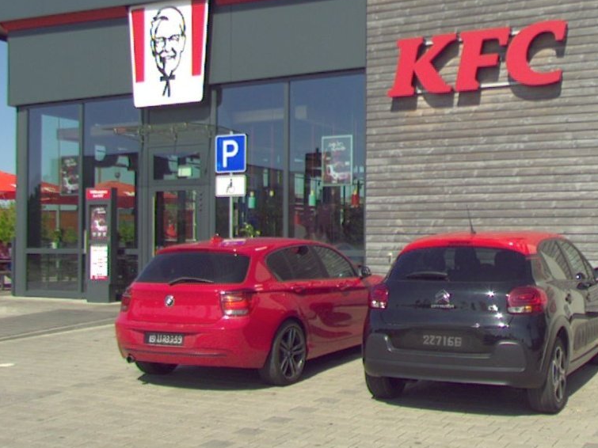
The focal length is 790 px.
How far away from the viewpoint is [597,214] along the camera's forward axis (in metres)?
11.3

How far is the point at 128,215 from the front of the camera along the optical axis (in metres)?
16.6

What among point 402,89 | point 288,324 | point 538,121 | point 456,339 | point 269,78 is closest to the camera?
point 456,339

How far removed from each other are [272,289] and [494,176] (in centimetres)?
572

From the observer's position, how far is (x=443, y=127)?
1258 centimetres

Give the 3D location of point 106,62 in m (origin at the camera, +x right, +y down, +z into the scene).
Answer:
(-3.85, -3.17, 16.52)

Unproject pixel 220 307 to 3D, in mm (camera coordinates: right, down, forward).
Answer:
(-693, 734, 7259)

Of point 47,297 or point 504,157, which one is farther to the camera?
point 47,297

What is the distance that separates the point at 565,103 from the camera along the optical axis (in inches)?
453

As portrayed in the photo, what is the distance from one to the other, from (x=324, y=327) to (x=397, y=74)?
18.8ft

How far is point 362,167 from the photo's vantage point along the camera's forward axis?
523 inches

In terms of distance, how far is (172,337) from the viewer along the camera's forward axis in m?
7.35

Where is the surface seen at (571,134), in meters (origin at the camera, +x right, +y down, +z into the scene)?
(4.09, -1.30, 11.49)

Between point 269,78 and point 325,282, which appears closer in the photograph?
point 325,282

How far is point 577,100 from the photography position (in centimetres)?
1141

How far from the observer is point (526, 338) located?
5958 millimetres

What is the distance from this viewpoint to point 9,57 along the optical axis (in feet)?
58.9

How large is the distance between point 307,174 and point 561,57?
578 centimetres

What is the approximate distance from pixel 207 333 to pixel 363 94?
7.23 metres

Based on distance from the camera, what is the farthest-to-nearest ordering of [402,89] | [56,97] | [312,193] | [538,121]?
[56,97]
[312,193]
[402,89]
[538,121]

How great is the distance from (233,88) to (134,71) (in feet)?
7.35

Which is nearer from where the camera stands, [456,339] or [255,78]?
[456,339]

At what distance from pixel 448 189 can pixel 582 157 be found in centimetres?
215
